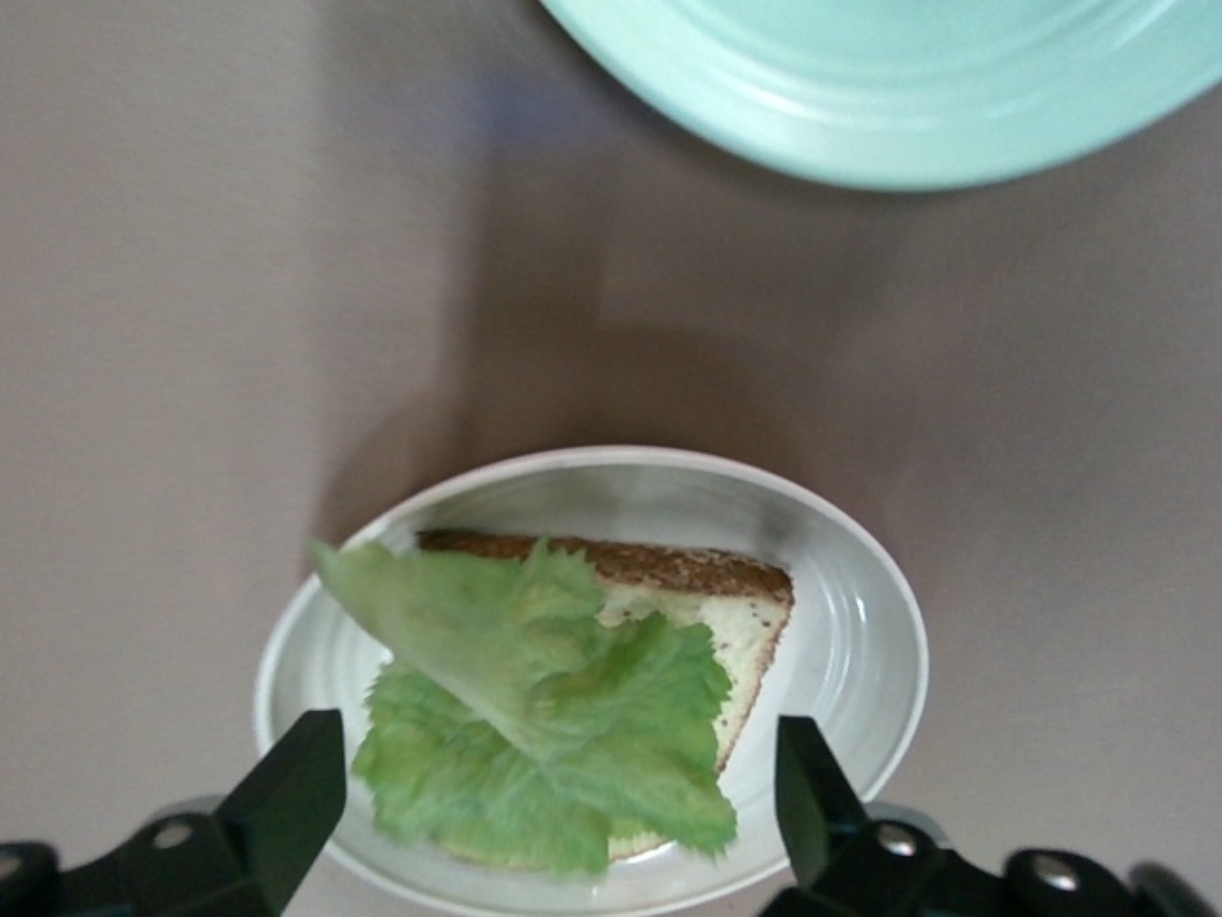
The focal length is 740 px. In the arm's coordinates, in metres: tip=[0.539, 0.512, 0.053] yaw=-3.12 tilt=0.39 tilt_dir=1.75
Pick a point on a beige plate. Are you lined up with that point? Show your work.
Beige plate: at (860, 631)
Where the gripper would land: (567, 730)
Offset right in the picture ≈ 0.091 m
Offset up in the picture ≈ -0.025 m (as if seen from straight overhead; perspective puts the point's pixel above the landing spot)
Picture right, in the arm's axes = (cos(yaw), sin(yaw)) = (cos(-3.12), sin(-3.12)) = (-1.000, -0.022)
Picture up, in the arm's axes = (-sin(yaw), cos(yaw)) = (0.022, -1.000)
Move = offset right * picture right + offset up * picture up = 0.091 * (-1.000, -0.022) + (-0.025) * (0.022, -1.000) = (-0.092, 0.023) m
Goal = tip + move = (0.539, 0.512) + (-0.092, 0.023) = (0.447, 0.535) m
Distance to move = sqrt((-0.092)^2 + 0.023^2) = 0.095 m
Lined up (within 0.02 m)? 0.095 >= 0.02, so no
